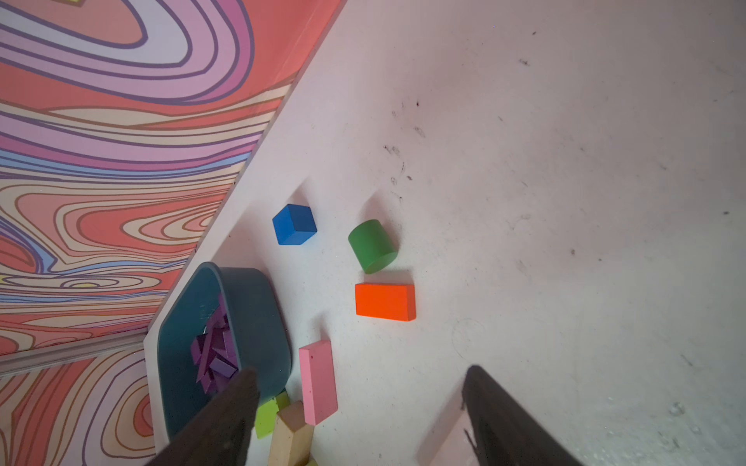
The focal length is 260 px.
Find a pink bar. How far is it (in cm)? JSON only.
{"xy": [317, 366], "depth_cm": 24.4}
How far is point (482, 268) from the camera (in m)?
0.176
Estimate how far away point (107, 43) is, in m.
0.247
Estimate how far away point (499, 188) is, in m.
0.171
